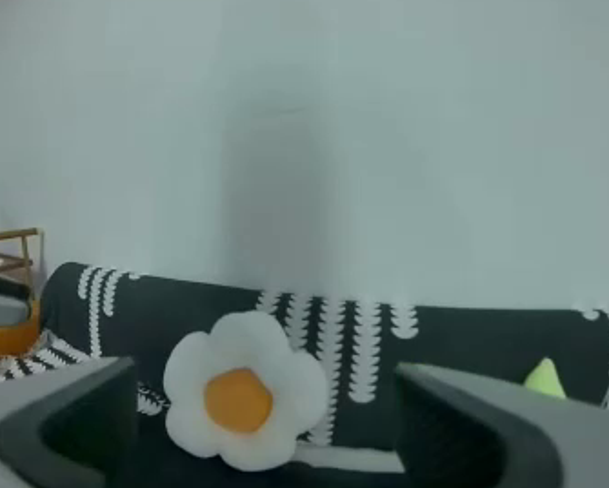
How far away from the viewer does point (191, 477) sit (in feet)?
1.295

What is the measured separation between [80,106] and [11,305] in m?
0.778

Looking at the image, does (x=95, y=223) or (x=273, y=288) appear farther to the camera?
(x=95, y=223)

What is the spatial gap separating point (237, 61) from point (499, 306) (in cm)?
72.3

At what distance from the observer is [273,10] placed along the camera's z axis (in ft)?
1.512

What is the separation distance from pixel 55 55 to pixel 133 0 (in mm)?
422

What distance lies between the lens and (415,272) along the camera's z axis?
0.514m

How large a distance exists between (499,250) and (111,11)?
3.754 ft

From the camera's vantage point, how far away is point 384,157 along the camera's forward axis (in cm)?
48.5

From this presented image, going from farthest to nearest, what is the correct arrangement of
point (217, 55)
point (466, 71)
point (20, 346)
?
point (20, 346) > point (217, 55) > point (466, 71)

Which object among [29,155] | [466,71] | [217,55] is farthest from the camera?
[29,155]

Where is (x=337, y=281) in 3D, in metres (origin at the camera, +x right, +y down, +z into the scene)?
(0.066, 0.075, 0.554)

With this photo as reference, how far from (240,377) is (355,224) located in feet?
1.158

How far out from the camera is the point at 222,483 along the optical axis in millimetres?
395

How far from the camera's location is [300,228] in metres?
0.549

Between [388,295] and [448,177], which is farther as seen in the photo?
[388,295]

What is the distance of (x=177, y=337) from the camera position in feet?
1.860

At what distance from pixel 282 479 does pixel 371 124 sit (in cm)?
66.3

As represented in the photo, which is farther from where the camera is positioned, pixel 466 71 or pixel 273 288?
pixel 273 288

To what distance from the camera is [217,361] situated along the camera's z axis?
476mm

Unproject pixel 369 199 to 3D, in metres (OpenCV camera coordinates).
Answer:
(0.122, -0.082, 0.507)

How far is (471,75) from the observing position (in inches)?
16.40

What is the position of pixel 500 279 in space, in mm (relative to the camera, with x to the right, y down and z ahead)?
(373, 69, 478)
